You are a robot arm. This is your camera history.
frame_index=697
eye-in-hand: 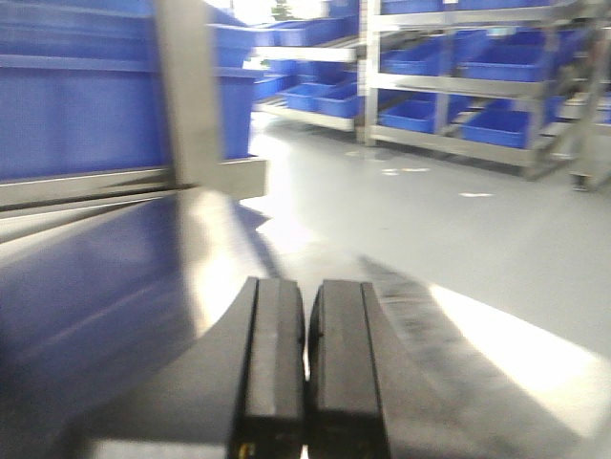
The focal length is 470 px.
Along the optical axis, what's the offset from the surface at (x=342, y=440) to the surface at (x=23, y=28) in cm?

Approx. 55.9 cm

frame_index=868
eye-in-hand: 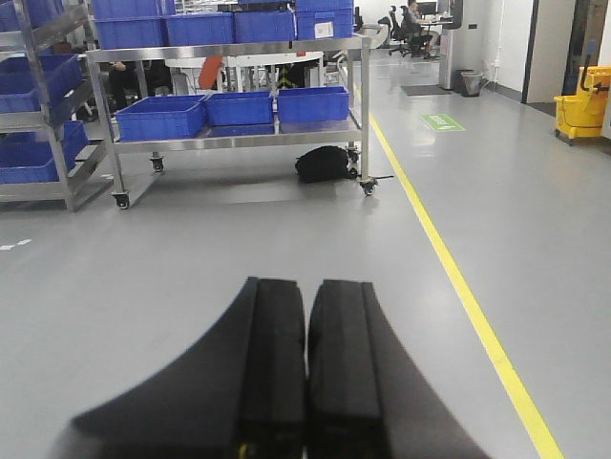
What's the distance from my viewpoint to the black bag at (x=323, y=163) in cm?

Approx. 291.9 cm

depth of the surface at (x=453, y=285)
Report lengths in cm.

Approx. 182.4 cm

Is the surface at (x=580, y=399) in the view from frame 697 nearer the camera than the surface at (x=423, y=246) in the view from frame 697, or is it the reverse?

The surface at (x=580, y=399) in the view from frame 697

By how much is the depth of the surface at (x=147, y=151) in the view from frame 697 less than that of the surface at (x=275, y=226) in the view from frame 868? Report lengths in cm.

167.0 cm

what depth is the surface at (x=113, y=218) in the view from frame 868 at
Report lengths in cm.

Approx. 257.4 cm

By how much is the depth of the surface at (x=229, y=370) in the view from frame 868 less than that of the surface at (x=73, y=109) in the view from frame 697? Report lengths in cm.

57.7 cm

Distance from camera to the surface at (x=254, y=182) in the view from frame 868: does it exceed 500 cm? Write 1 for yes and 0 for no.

0

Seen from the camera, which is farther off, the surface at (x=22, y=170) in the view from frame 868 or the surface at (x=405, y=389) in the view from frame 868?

The surface at (x=22, y=170) in the view from frame 868

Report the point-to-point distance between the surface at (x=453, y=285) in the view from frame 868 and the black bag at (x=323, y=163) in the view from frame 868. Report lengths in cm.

Approx. 131.1 cm

